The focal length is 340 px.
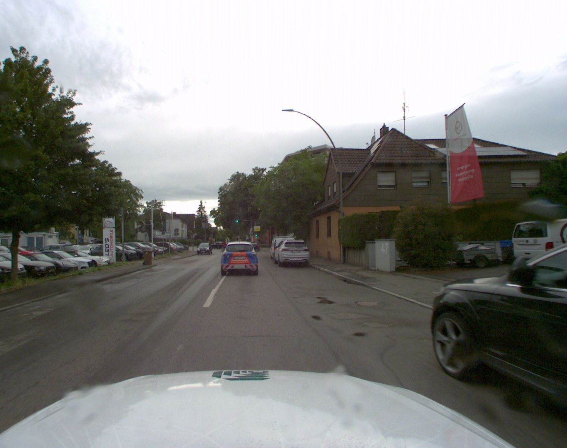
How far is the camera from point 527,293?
3.19 metres

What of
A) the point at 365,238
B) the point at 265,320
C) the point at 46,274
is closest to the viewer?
the point at 265,320

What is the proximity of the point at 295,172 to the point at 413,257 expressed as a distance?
18.8m

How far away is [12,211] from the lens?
9.63 metres

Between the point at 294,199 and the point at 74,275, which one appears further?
the point at 294,199

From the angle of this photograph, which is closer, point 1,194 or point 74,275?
point 1,194

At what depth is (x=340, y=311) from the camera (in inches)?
297

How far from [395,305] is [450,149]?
1120 cm

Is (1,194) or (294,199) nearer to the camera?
(1,194)

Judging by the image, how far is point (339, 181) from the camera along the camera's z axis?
1027 inches

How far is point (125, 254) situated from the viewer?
29333 millimetres

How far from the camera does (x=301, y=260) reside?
834 inches

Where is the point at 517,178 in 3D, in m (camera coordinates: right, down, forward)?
(14.92, -2.85, 24.89)

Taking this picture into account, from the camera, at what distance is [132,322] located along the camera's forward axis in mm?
6383

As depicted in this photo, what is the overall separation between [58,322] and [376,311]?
6.69 meters

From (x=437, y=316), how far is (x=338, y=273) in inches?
474

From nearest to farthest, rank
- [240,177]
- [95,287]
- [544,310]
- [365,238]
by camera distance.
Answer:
[544,310] < [95,287] < [365,238] < [240,177]

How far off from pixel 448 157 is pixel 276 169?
17226 millimetres

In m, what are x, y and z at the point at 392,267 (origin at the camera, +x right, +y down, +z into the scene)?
(4.78, 1.95, 16.31)

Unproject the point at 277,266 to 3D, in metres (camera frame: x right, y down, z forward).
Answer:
(-0.47, 2.56, 20.84)

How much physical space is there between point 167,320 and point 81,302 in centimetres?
402

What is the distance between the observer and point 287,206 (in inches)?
1268

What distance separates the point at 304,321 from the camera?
656 centimetres
